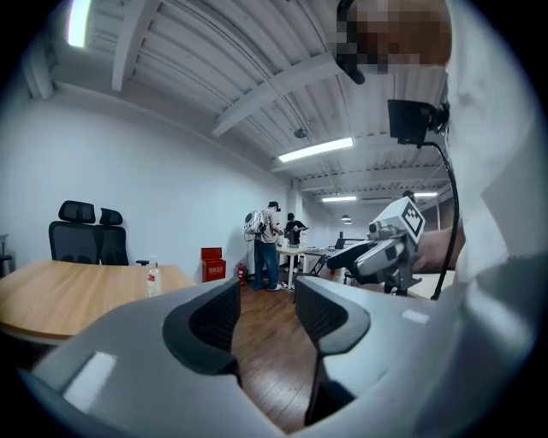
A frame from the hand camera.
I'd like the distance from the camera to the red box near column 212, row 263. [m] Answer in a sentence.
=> I'd say 1.51 metres.
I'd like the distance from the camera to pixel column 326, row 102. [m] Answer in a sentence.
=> I'd say 1.24 metres.
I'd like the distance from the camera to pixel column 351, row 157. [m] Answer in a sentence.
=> I'd say 2.22 metres.
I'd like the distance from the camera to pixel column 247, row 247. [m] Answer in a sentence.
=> I'd say 2.12 metres.
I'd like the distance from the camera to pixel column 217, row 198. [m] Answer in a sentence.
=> I'd say 1.67 metres.
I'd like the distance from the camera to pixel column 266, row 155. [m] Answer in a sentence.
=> I'd say 2.45 metres.
